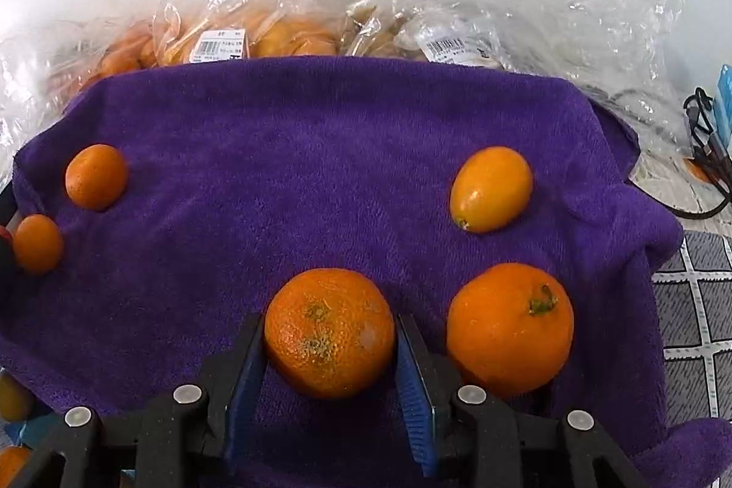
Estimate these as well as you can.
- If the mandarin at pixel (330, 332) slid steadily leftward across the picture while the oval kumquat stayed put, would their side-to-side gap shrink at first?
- No
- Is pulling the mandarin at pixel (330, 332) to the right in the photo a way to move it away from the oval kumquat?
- No
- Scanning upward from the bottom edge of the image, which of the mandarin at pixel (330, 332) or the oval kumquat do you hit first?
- The mandarin
